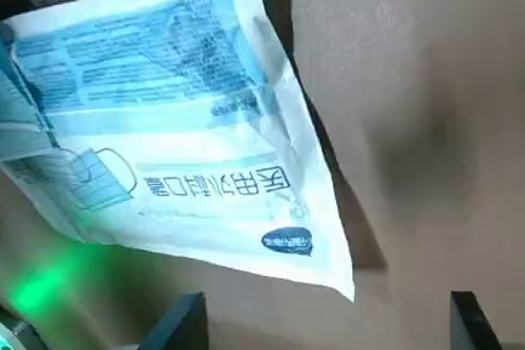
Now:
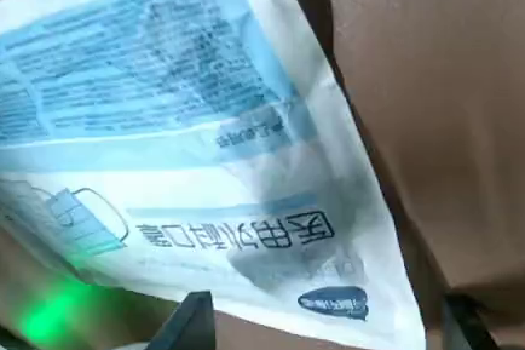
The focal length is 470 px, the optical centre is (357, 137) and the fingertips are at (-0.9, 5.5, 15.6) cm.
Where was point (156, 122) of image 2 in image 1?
[169, 96]
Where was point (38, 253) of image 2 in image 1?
[48, 214]
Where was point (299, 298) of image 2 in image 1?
[262, 238]
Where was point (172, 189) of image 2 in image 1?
[173, 151]
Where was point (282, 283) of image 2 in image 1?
[250, 225]
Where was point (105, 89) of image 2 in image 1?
[134, 71]
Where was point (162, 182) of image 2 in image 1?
[166, 146]
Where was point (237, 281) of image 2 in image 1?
[217, 225]
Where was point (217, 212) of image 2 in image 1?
[206, 166]
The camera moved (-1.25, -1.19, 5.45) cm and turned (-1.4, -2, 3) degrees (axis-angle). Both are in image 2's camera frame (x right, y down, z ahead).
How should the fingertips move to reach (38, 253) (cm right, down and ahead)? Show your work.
Same point in image 1: (48, 214)
Lens distortion: small
With the camera's turn undone = (48, 214) rotated by (1.4, 2, -3) degrees = (76, 216)
Disparity in x = 76 - 38 = 38 px
Pixels from centre = 76 - 357 = -281 px
Depth = (focal length * move right - pixels from centre * move ahead) / disparity = (470 * (-1.25) - (-281) * 5.45) / 38 = (-587.5 - (-1531.45)) / 38 = 943.95 / 38 = 24.8 cm
Right of the camera ~ -17.0 cm
Down from the camera ~ 6.2 cm
From the fingertips = (right, down, depth) - fingertips = (-17.0, 6.2, 24.8) - (-0.9, 5.5, 15.6) = (-16.1, 0.7, 9.2) cm
Between the fingers? no
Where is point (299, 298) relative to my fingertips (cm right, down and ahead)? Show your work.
Same point in image 1: (262, 238)
Lens distortion: small
With the camera's turn undone = (262, 238) rotated by (1.4, 2, -3) degrees = (284, 230)
Disparity in y = 230 - 298 = -68 px
Pixels from centre = 230 - 137 = 93 px
Depth = (focal length * move down - pixels from centre * move ahead) / disparity = (470 * (-1.19) - 93 * 5.45) / (-68) = (-559.3 - 506.85) / (-68) = -1066.15 / (-68) = 15.7 cm
Right of the camera = (x - centre x) * depth / focal length = (299 - 357) * 15.7 / 470 = -1.9 cm
Down from the camera = (y - centre y) * depth / focal length = (298 - 137) * 15.7 / 470 = 5.4 cm
From the fingertips = (right, down, depth) - fingertips = (-1.9, 5.4, 15.7) - (-0.9, 5.5, 15.6) = (-1.0, -0.1, 0.1) cm
Between the fingers? yes
